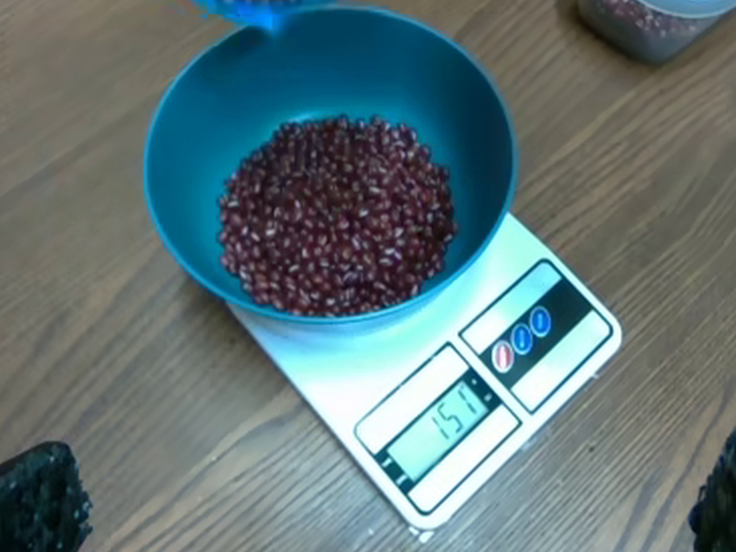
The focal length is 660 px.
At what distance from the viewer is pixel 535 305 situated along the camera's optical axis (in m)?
0.349

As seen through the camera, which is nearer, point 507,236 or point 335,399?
point 335,399

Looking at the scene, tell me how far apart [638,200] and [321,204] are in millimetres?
200

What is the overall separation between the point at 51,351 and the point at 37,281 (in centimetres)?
4.5

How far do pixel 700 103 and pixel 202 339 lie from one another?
35.3 cm

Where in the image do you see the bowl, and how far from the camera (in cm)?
(192,125), 32.4 cm

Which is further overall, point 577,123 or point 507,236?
point 577,123

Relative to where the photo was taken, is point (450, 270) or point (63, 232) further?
point (63, 232)

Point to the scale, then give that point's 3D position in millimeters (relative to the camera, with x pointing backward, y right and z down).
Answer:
(484, 387), at (-335, 60, 57)

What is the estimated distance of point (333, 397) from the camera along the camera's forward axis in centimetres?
33.2

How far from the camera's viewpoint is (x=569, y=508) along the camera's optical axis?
327 mm

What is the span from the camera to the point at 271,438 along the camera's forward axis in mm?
346

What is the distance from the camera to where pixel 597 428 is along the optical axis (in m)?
0.342

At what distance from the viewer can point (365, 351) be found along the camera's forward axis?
0.339m

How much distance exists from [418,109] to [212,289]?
0.161 meters

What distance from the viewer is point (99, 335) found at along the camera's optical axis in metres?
0.371

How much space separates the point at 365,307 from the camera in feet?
1.043

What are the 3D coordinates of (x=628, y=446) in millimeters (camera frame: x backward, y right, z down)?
(-338, 136, 89)

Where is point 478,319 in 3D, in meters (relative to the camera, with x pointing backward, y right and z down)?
(-0.346, 0.059, 0.023)
